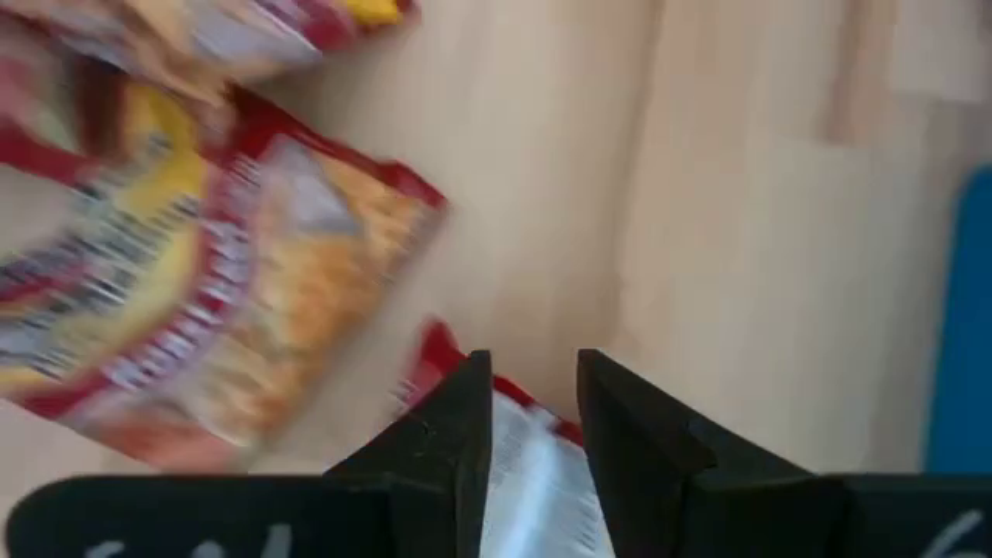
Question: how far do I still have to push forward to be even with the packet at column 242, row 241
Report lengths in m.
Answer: 0.052

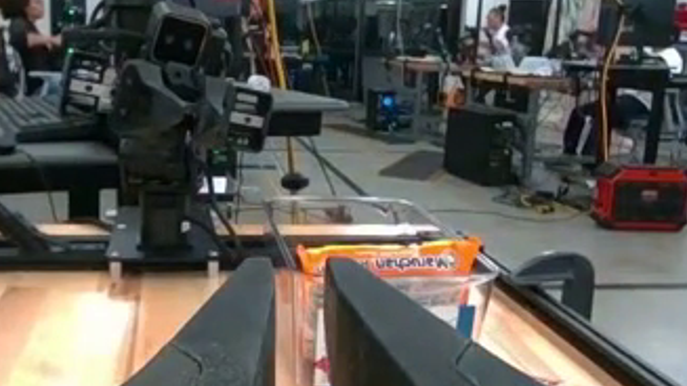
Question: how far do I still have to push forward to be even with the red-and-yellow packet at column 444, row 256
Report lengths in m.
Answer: 0.346

